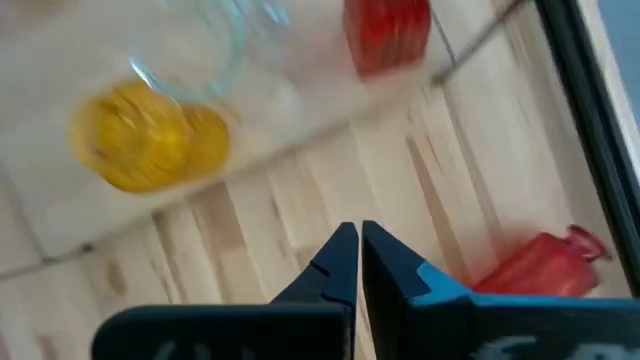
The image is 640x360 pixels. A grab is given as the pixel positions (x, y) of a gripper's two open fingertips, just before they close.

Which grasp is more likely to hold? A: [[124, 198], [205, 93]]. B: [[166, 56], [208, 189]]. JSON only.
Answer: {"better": "A", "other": "slips"}

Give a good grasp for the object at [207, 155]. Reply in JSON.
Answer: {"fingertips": [[149, 206], [159, 66]]}

